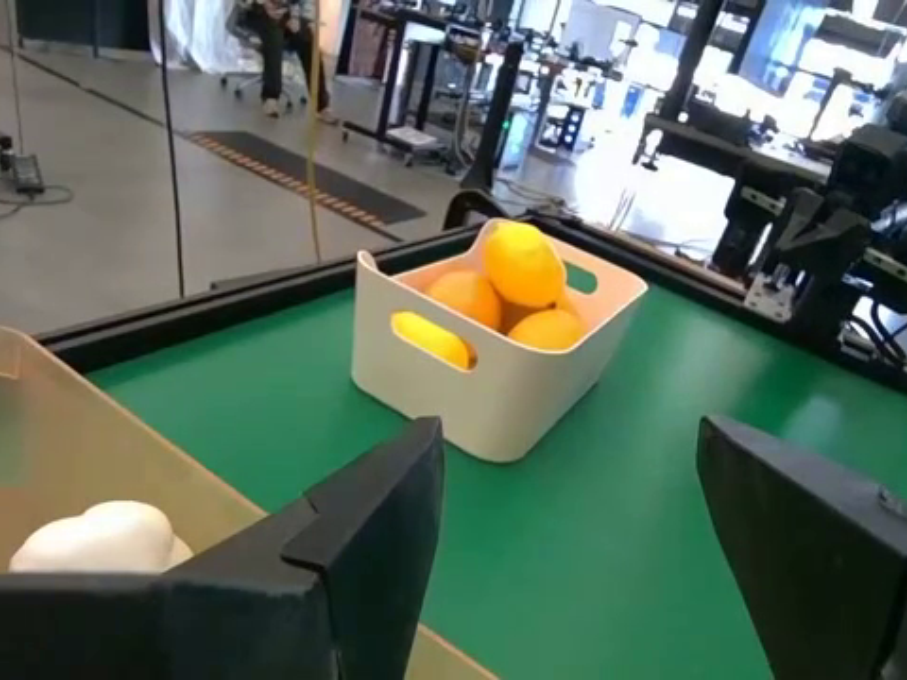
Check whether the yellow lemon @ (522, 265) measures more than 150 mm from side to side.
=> Nope.
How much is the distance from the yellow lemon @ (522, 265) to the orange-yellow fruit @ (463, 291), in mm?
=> roughly 43 mm
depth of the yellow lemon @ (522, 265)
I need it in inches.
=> About 16.3 in from the camera.
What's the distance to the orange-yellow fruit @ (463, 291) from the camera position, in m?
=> Roughly 0.411 m.
